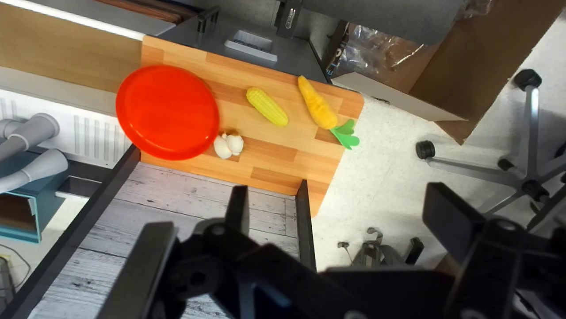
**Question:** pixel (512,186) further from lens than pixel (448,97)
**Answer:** Yes.

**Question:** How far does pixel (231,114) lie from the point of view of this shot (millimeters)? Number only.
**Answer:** 597

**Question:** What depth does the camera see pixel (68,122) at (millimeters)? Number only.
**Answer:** 609

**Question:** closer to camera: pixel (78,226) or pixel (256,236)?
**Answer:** pixel (78,226)

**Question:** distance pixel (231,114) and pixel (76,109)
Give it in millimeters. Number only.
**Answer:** 284

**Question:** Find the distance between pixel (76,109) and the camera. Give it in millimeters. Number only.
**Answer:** 595

